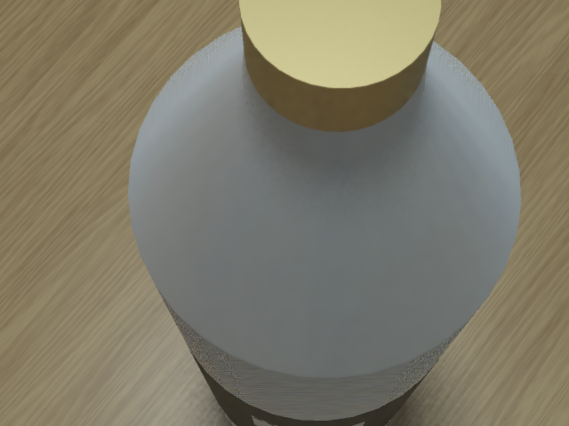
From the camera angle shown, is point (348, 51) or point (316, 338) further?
point (316, 338)

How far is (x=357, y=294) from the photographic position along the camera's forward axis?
7.41 inches

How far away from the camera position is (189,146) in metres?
0.189

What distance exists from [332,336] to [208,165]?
0.044 meters

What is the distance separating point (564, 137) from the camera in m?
0.474

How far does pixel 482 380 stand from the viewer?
437 mm

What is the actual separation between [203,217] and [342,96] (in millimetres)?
55

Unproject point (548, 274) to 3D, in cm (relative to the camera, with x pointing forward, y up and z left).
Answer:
(45.2, -2.9, -12.2)

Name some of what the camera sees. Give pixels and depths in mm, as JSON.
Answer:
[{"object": "bottle", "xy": [323, 207], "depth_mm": 172}]

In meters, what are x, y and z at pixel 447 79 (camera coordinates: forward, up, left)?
(0.183, 0.025, -0.030)

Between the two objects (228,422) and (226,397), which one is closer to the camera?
(226,397)

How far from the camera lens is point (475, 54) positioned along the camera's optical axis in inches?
19.23

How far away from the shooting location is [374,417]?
0.304m

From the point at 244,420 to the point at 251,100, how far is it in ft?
0.637

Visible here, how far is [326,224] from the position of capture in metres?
0.175

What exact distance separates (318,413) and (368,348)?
69 millimetres

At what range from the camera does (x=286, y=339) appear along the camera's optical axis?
19.8 cm

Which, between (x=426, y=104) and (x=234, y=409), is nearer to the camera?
(x=426, y=104)
